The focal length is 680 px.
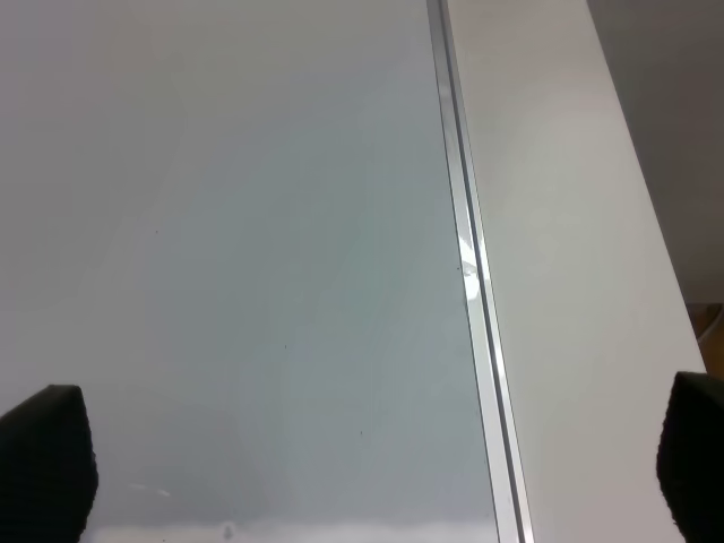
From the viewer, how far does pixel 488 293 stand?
416mm

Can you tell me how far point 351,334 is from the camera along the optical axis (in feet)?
1.289

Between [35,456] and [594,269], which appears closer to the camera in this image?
[35,456]

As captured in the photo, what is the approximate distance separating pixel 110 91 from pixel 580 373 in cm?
38.9

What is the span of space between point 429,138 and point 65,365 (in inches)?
11.34

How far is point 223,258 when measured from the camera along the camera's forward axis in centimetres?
42.3

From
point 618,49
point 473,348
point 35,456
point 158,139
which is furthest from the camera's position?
point 618,49

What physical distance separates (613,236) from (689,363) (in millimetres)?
98

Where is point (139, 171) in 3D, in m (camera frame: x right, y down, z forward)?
(-0.149, -0.071, 0.465)

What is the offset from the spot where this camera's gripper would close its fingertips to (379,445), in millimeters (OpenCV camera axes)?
(6, 57, 233)

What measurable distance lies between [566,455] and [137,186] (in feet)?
1.031

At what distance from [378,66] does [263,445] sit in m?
0.331

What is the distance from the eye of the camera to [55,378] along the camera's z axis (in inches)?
14.48

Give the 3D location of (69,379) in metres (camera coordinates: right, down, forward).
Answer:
(-0.155, 0.055, 0.368)

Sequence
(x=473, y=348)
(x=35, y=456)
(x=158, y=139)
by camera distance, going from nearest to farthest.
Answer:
(x=35, y=456), (x=473, y=348), (x=158, y=139)

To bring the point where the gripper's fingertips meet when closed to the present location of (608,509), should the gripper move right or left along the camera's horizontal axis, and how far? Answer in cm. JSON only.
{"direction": "right", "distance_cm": 11.7}

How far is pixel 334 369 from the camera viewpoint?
37.8 cm

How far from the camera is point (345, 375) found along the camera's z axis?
376 millimetres

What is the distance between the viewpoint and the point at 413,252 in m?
0.433

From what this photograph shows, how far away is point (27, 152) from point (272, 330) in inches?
8.93

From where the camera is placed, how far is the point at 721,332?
1065 mm

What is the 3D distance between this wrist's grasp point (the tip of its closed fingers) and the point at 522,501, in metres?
0.245

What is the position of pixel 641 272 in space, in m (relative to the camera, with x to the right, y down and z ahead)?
(0.178, -0.002, 0.433)

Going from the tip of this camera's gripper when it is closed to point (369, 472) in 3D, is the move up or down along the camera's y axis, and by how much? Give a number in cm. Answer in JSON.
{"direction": "down", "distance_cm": 6.8}

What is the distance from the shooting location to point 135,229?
434 millimetres

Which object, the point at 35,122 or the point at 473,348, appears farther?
the point at 35,122

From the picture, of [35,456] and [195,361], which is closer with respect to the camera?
[35,456]
